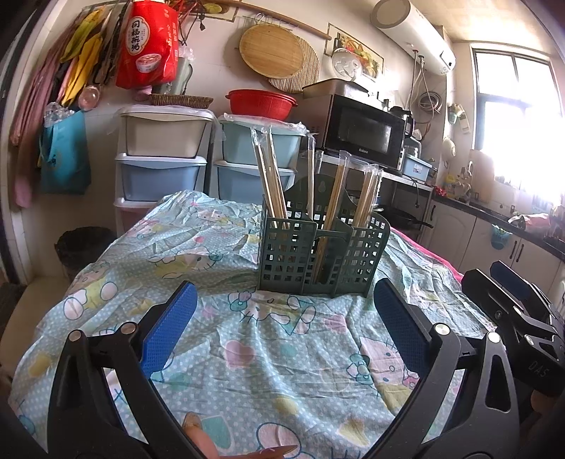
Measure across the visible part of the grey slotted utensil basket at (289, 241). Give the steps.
Actual span ~ 17.4 cm
Opposite edges: (320, 293), (329, 176)
Span in pixels = sqrt((329 - 320)**2 + (293 - 176)**2) = 117 px
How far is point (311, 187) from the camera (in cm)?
27.8
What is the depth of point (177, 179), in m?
0.68
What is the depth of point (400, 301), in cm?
8.3
